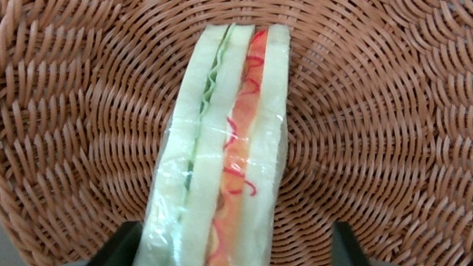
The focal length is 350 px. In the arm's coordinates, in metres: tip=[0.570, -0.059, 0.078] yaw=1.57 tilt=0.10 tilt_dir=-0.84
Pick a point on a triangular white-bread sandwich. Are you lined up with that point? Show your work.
Triangular white-bread sandwich: pixel (220, 183)
Where the gripper would land: (239, 230)
Gap right in the picture ≈ -0.004 m
Gap up in the picture ≈ 0.032 m
Picture right, in the arm's axes = (cos(yaw), sin(yaw)) = (cos(1.57), sin(1.57)) = (0.001, 1.000)
Picture up, in the arm's axes = (-sin(yaw), cos(yaw)) = (-1.000, 0.001)
Move = gap right × picture right + gap up × picture up = -0.004 × (0.001, 1.000) + 0.032 × (-1.000, 0.001) = (-0.032, -0.004) m
Target = tip + move = (0.570, -0.059) + (-0.032, -0.004) = (0.538, -0.063) m
Length of the move = √((-0.032)² + (-0.004)²) = 0.032 m
Lined up (within 0.02 m)? 0.032 ≥ 0.02, so no
